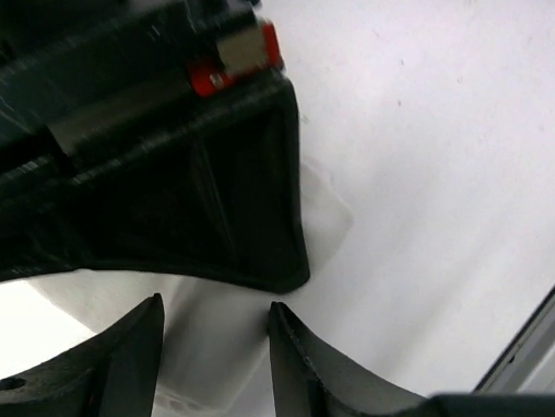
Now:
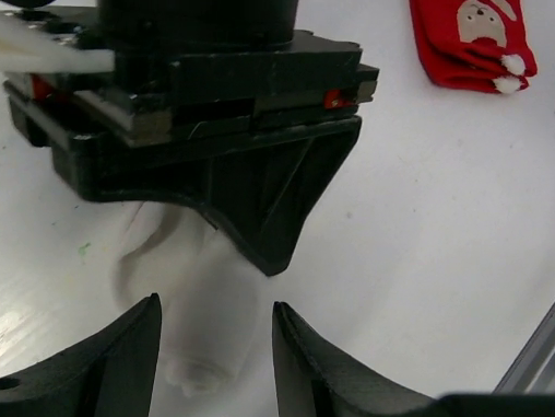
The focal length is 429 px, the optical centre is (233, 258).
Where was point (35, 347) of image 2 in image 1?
out of view
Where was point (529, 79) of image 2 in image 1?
out of view
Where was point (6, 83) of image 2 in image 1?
out of view
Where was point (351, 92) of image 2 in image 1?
moved
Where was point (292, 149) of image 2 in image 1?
moved
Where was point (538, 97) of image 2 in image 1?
out of view
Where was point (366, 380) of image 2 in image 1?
on the gripper
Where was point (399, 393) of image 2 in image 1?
on the gripper
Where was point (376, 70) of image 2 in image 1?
moved
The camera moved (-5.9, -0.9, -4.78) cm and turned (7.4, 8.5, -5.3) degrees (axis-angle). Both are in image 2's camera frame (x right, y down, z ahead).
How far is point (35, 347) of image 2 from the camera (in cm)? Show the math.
In image 1: out of view, so can't triangulate
Estimated depth ≈ 18.9 cm
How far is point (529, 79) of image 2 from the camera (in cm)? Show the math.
In image 1: out of view, so can't triangulate
Estimated depth ≈ 30.0 cm
